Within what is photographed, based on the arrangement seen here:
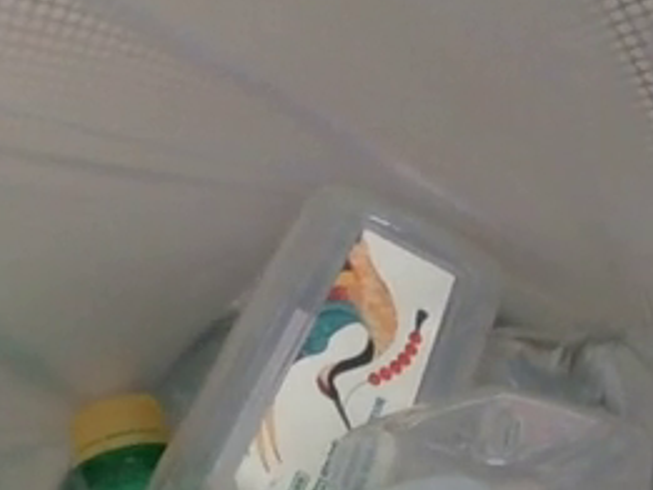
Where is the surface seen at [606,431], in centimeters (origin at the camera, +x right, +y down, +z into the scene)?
(5.5, 3.7, 20.3)

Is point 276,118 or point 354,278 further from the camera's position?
point 354,278

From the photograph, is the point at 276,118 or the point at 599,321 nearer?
the point at 276,118

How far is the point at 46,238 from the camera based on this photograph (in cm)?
20.1

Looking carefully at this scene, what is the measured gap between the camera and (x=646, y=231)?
0.208 meters

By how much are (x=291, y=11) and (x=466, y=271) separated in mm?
107

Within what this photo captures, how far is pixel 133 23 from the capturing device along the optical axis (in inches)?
6.20

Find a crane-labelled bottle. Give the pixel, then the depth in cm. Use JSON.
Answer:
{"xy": [334, 348], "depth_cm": 23.3}

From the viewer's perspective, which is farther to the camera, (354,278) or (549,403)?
(354,278)

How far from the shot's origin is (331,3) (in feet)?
0.535

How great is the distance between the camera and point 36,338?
0.782 ft

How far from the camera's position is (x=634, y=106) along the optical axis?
176mm

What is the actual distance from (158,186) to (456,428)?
0.257ft

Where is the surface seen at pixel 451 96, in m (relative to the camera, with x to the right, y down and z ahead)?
(0.023, -0.028, 0.187)

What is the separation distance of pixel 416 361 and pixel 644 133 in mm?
79

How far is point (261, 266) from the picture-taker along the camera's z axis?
263 millimetres

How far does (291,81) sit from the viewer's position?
18.2cm

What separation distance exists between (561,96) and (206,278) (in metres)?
0.114
